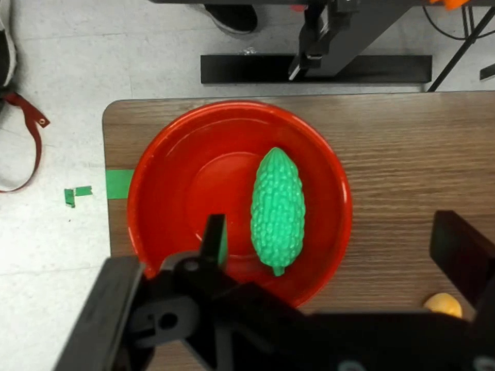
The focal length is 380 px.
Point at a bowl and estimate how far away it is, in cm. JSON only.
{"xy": [211, 170], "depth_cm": 31.6}
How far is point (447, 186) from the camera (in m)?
0.332
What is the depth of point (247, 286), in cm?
9.7
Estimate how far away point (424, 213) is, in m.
0.332
